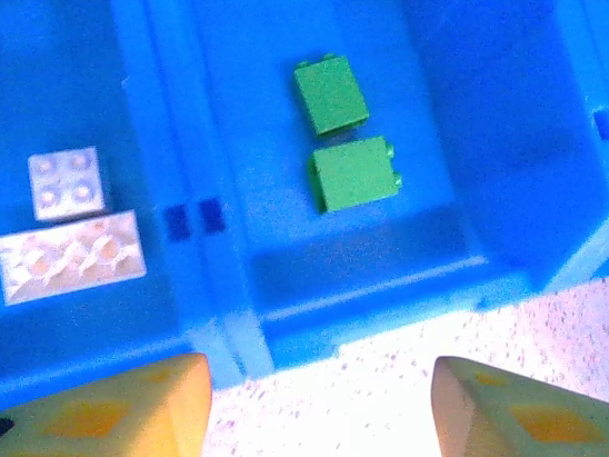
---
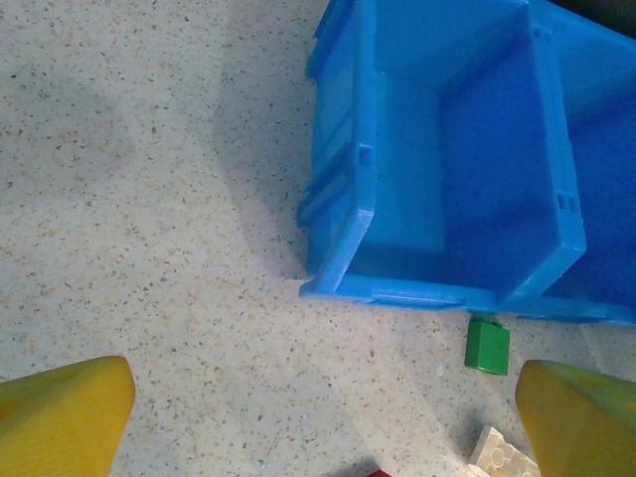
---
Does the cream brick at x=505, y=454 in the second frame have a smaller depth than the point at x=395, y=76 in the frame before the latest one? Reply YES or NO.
NO

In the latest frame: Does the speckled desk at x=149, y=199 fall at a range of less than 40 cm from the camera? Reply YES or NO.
YES

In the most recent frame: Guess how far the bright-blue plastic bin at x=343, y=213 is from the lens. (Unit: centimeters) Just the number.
22.2

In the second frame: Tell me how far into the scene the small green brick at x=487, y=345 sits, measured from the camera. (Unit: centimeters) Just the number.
31.9

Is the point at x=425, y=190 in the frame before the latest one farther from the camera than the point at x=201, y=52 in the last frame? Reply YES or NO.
NO

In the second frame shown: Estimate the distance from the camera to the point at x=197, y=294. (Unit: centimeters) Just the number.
26.4

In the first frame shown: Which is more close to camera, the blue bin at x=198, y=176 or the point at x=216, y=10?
blue bin at x=198, y=176

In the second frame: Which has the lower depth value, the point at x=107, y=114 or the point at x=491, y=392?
point at x=107, y=114

